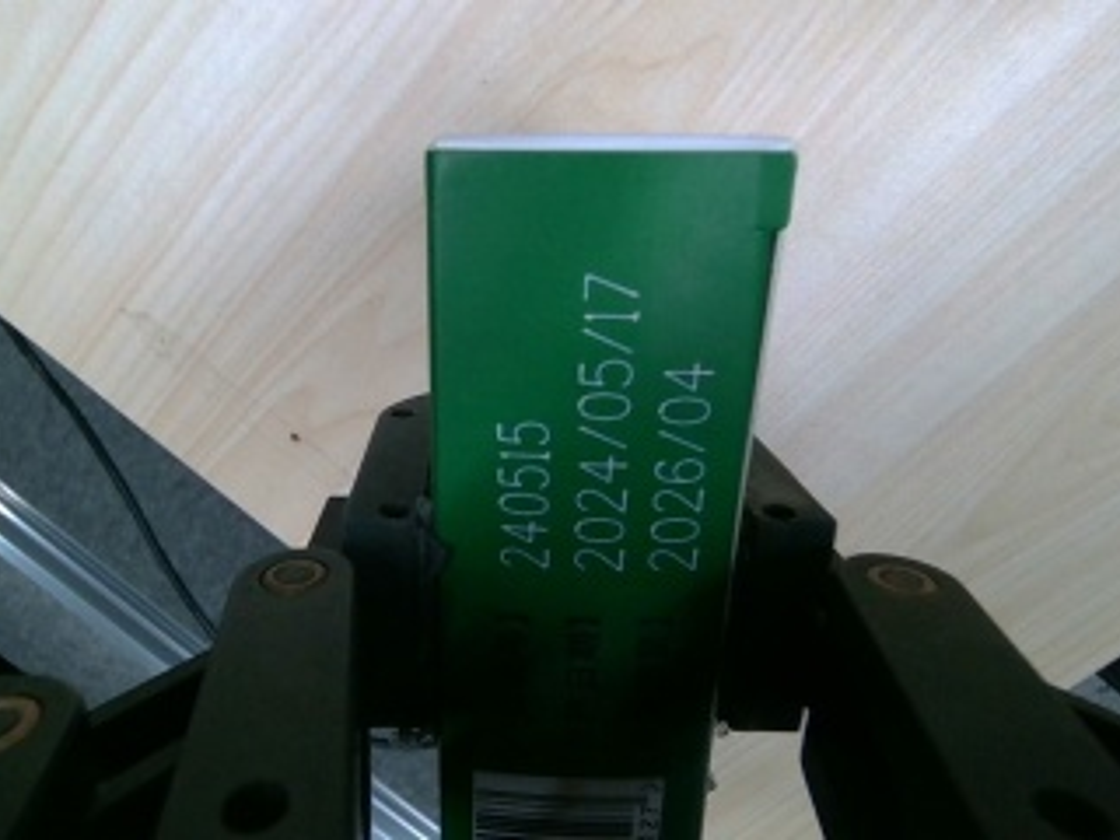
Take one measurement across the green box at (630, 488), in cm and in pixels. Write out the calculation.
Actual size ≈ 3.0 cm
Opposite edges: (435, 488), (740, 488)
Size in the image = 740 - 435 = 305 px
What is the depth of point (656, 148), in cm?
6.4
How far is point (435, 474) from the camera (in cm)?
7.6
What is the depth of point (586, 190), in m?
0.065
